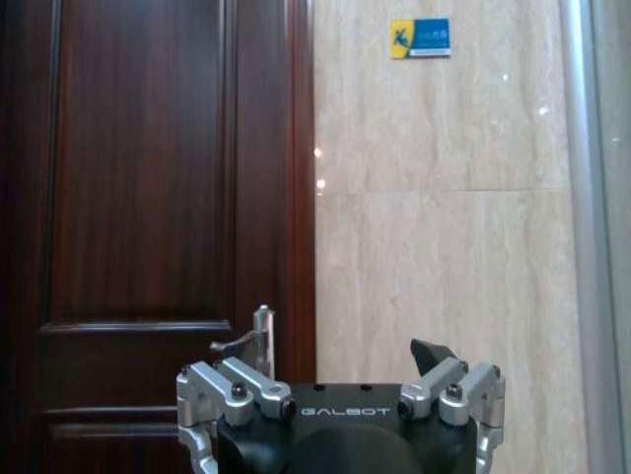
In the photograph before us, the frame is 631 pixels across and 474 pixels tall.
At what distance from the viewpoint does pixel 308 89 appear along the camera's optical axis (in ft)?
2.043

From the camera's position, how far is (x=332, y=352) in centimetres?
60.0

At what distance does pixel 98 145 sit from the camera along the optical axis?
74.1 cm

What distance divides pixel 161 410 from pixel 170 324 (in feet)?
0.461

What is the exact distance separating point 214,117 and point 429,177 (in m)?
0.486

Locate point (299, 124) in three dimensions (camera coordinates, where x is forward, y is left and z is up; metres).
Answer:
(0.618, 0.038, 0.170)

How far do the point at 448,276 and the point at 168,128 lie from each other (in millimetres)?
656

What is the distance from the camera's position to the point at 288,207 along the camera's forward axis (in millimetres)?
612

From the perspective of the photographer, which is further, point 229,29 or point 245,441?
point 229,29

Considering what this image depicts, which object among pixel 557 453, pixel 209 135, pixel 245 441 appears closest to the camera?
pixel 245 441

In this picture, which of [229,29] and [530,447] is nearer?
[530,447]

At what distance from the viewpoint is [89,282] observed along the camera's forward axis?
2.369ft

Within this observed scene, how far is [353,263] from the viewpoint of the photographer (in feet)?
2.006

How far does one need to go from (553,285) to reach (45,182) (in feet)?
3.582

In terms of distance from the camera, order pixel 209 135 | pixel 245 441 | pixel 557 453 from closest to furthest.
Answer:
pixel 245 441 → pixel 557 453 → pixel 209 135

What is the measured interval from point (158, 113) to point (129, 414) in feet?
1.682

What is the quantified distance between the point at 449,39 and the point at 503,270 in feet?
1.168

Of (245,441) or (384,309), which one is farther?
(384,309)

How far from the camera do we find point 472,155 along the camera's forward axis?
618 millimetres

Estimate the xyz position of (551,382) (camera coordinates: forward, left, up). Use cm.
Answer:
(58.4, -42.7, -19.3)

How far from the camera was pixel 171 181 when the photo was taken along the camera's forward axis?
0.733m

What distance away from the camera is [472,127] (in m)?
0.622

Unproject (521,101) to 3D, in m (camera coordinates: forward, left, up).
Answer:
(0.622, -0.396, 0.207)
